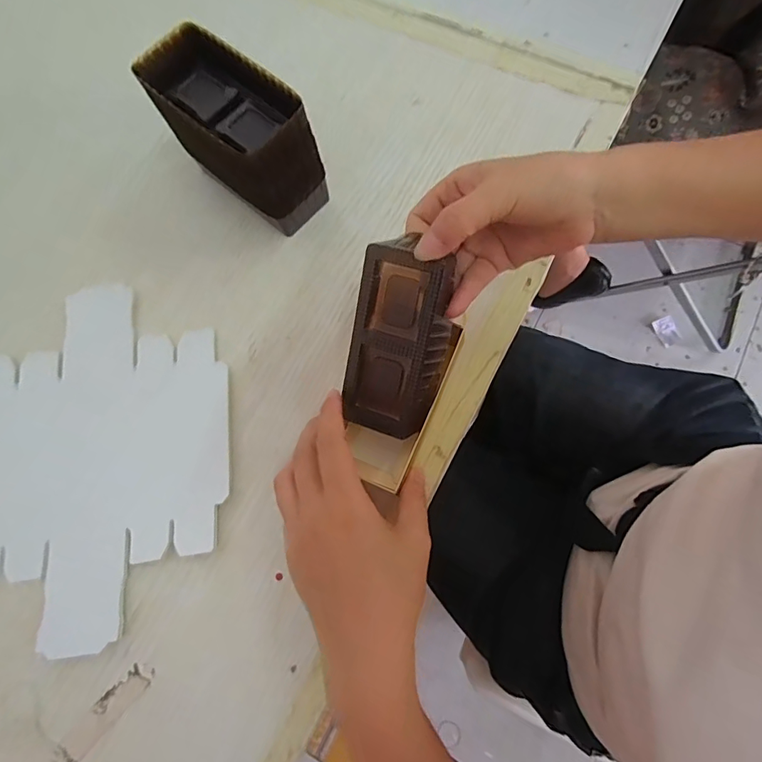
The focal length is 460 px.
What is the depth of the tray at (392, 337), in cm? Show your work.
Endpoints: (416, 236), (383, 434)
Physical size ≈ 12.1 cm
Apparent size = √((416 - 383)² + (434 - 236)²) = 201 px
Depth = focal length · physical size / apparent size = 460 · 12.1 / 201 = 27.7 cm
